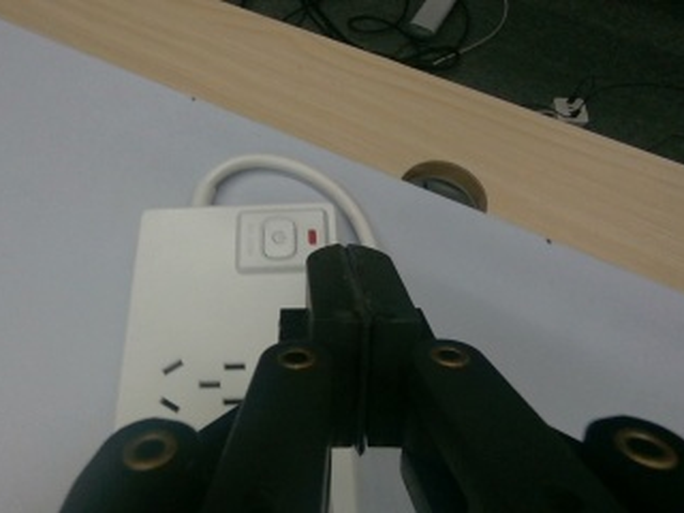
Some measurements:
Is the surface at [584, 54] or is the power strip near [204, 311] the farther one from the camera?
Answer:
Between the surface at [584, 54] and the power strip near [204, 311], the object deeper in the scene is the surface at [584, 54].
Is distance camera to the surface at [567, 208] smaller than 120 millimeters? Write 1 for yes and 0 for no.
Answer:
0
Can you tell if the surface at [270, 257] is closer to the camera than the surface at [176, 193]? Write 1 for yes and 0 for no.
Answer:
1
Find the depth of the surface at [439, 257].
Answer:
The estimated depth of the surface at [439, 257] from the camera is 220 millimeters.
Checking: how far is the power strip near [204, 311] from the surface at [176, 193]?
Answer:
The estimated distance from the surface at [176, 193] to the power strip near [204, 311] is 78 millimeters.
